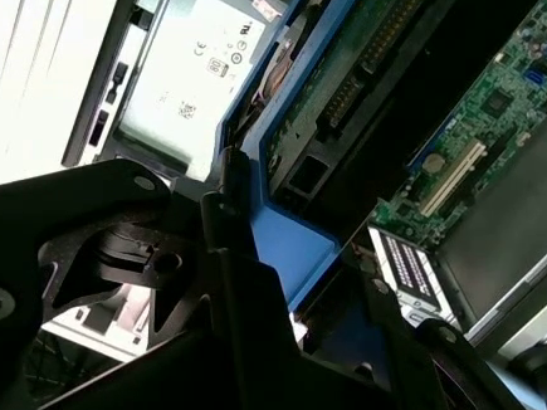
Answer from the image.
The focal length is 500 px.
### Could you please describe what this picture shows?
A black gripper is reaching toward computer hardware, with a blue bracket-like part in the middle, a silver labelled drive at the upper left and a green circuit board at the right.

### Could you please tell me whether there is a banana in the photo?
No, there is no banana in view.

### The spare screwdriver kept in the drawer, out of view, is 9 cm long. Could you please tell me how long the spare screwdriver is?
9 cm

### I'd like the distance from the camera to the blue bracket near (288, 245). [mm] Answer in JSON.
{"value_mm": 135}

